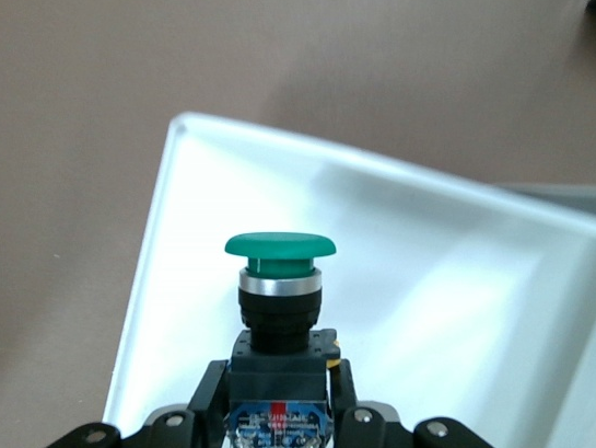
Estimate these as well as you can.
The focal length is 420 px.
Pixel <404, 161> — depth?
[1] 0.517 meters [2] 0.158 meters [3] 0.286 meters [4] 0.087 meters
[3]
Please estimate how far pixel <463, 284> lies from pixel <272, 381>.
[1] 0.368 meters [2] 0.733 meters [3] 0.185 meters
[3]
Which one's further back, pixel <272, 381> or pixel <354, 294>?
[1] pixel <272, 381> [2] pixel <354, 294>
[2]
